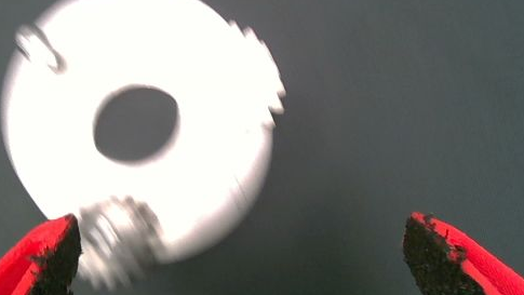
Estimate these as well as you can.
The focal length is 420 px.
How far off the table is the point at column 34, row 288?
Its height is 14.7 centimeters.

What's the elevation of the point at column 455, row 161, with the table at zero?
It's 0.0 centimeters up.

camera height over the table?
The camera is at 21.8 centimeters.

